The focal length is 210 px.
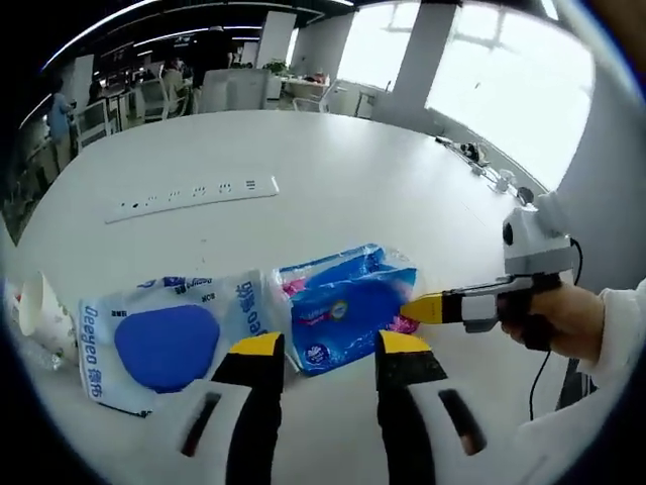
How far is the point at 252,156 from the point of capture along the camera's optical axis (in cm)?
38.5

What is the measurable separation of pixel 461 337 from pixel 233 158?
18.59 inches

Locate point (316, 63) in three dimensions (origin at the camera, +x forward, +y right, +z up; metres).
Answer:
(3.582, -0.296, 4.015)

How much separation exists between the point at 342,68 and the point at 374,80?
996mm

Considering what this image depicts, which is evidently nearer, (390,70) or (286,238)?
(286,238)

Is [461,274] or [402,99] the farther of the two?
[402,99]

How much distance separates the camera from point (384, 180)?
0.42 meters

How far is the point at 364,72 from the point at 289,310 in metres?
3.81

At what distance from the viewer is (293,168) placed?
14.78 inches

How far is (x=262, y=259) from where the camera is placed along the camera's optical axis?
221mm

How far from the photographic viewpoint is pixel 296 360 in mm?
142

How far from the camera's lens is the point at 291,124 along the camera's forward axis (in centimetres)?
58.9

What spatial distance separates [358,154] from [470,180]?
0.49m

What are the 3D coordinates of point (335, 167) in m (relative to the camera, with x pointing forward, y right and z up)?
(0.416, 0.012, 0.149)

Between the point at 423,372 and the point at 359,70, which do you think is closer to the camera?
the point at 423,372

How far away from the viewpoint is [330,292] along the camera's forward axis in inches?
6.67

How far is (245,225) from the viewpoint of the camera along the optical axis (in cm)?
24.9

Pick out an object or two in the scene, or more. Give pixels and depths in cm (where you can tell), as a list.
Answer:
- person [59, 119]
- large white table [332, 161]: 43.4 cm
